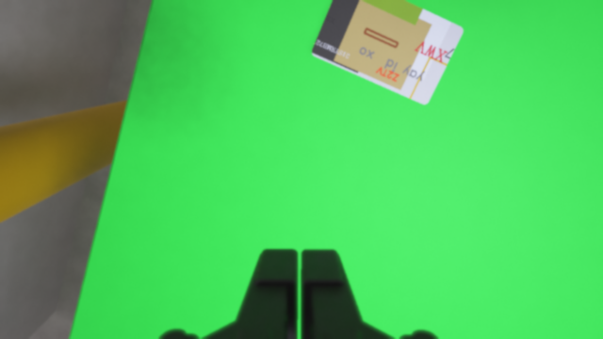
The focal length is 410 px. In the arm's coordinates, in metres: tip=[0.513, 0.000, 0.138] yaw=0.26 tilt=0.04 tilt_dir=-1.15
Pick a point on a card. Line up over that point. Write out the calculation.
Card: pixel (388, 44)
Going straight down, the gripper lands at: (298, 156)
Gap right in the picture ~ 0.058 m
Gap up in the picture ~ 0.075 m
Picture right, in the arm's axes = (cos(yaw), sin(yaw)) = (cos(0.26), sin(0.26)) = (0.966, 0.257)
Picture up, in the arm's axes = (-sin(yaw), cos(yaw)) = (-0.257, 0.966)
Move = gap right * picture right + gap up * picture up = 0.058 * (0.966, 0.257) + 0.075 * (-0.257, 0.966) = (0.037, 0.087) m
Goal = tip + move = (0.513, 0.000) + (0.037, 0.087) = (0.550, 0.087) m
Distance to move = sqrt(0.037**2 + 0.087**2) = 0.095 m
Lined up already (within 0.02 m)? 0.095 >= 0.02, so no
